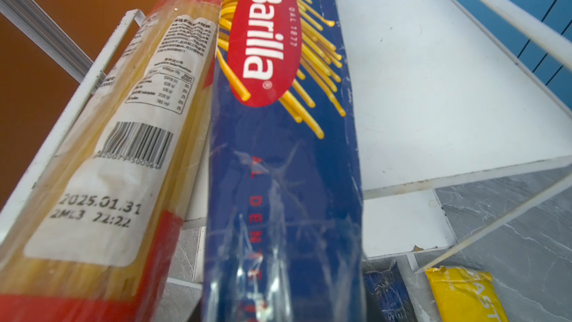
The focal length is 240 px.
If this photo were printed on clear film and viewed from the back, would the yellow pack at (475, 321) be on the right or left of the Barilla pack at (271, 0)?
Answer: left
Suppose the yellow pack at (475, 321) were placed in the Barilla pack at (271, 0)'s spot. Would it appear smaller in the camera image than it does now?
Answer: no
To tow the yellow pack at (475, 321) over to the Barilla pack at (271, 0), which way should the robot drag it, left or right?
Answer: left
